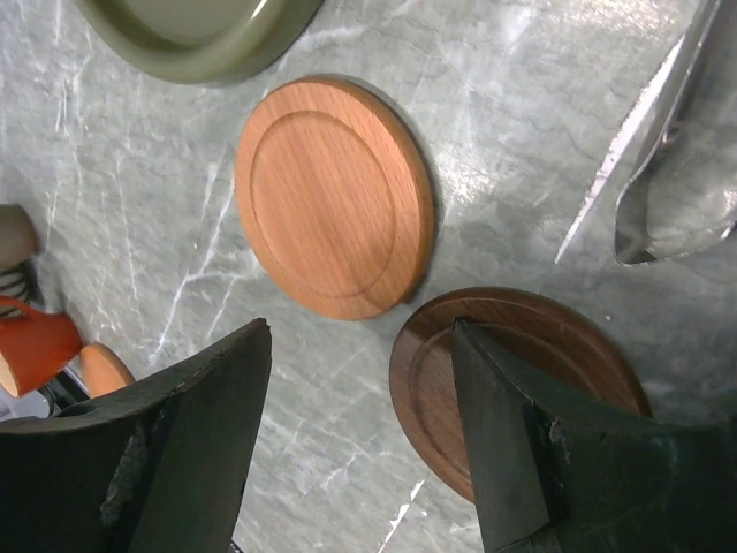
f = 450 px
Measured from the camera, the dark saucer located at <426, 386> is 167 mm away.
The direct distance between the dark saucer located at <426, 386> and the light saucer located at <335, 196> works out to 76 mm.
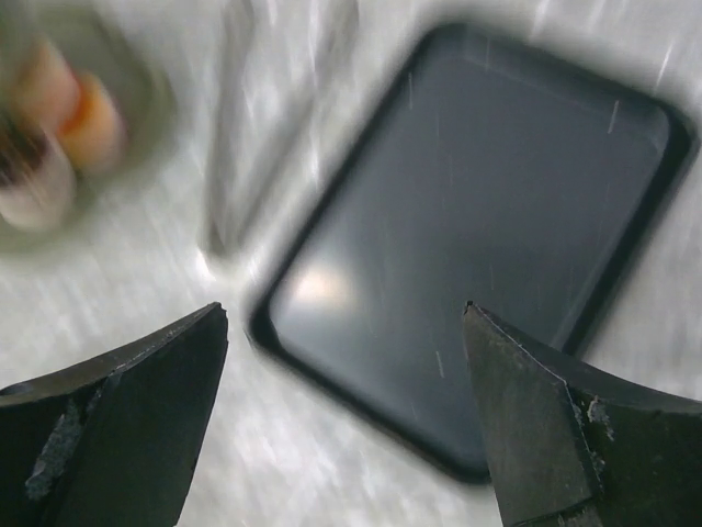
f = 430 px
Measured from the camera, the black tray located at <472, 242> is 355 mm away.
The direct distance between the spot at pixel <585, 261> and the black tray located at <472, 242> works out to 89 mm.
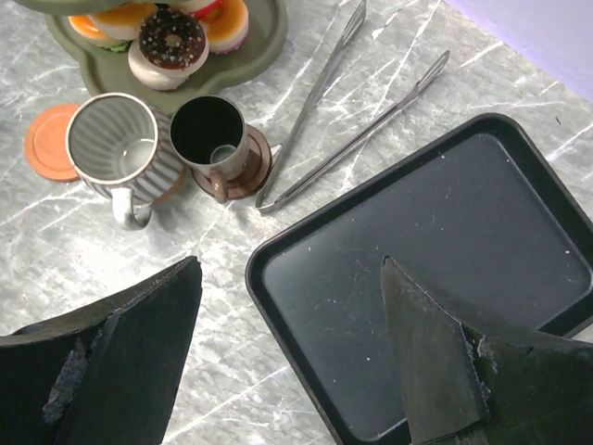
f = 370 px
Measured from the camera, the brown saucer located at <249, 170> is 398 mm away.
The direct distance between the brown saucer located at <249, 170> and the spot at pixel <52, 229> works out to 224 mm.
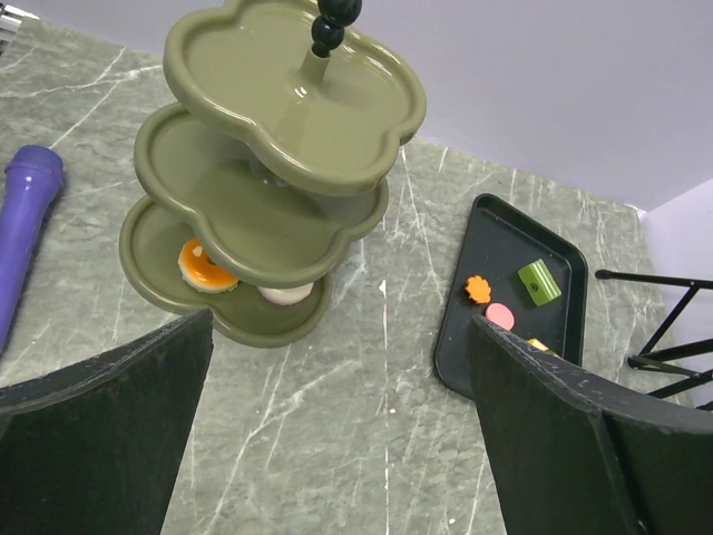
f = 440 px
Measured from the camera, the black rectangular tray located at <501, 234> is 728 mm away.
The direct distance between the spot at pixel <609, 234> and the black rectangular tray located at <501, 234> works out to 281 mm.
